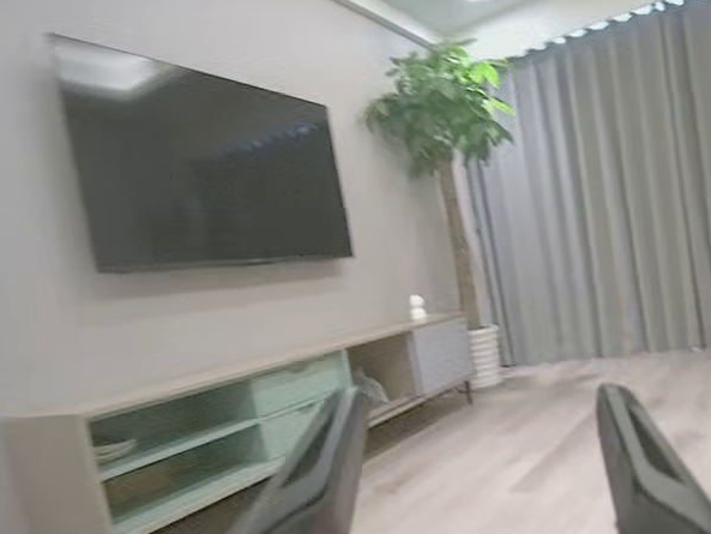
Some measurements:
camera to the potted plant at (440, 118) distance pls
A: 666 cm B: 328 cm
B
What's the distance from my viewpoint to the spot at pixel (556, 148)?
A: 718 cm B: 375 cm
B
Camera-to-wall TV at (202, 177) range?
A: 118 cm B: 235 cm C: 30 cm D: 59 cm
B
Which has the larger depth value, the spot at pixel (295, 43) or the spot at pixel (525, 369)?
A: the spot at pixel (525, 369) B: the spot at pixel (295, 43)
A
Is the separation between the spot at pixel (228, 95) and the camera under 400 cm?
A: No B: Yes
B
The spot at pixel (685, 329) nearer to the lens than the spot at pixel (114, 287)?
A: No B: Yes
A
